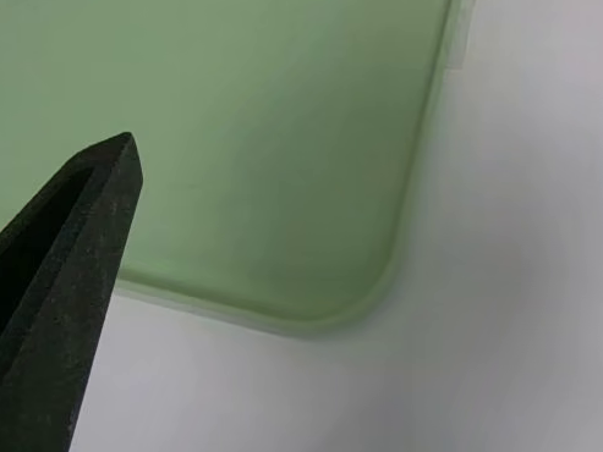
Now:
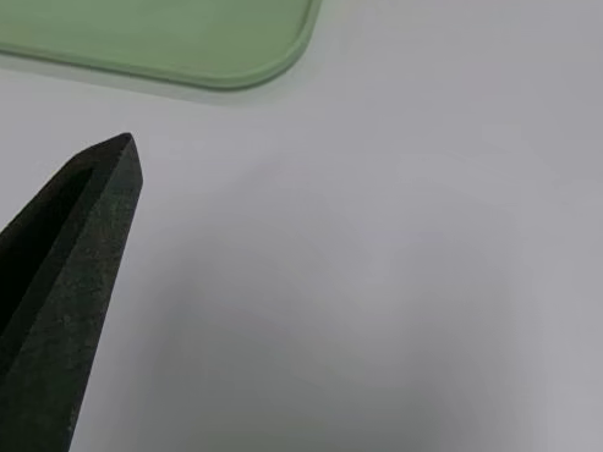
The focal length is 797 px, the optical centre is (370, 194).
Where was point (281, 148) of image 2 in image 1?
[373, 391]
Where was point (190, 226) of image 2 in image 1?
out of view
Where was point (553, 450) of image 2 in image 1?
out of view
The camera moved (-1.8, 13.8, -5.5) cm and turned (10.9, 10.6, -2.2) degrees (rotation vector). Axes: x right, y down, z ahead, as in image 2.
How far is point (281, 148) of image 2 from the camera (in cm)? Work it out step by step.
In image 1: (373, 391)
Lens distortion: small
Without the rotation = (373, 391) rotated by (-10.9, -10.6, 2.2) degrees = (207, 565)
Disparity in y = 565 − 148 = 417 px
Pixels from centre = 565 − 194 = 371 px
Depth = (focal length × move down − pixels from centre × move ahead) ÷ disparity = (797 × 13.8 − 371 × (-5.5)) ÷ 417 = (10998.6 − (-2040.5)) ÷ 417 = 13039.1 ÷ 417 = 31.3 cm
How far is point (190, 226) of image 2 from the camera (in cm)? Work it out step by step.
In image 1: out of view, so can't triangulate
Depth by eye ≈ 29.6 cm
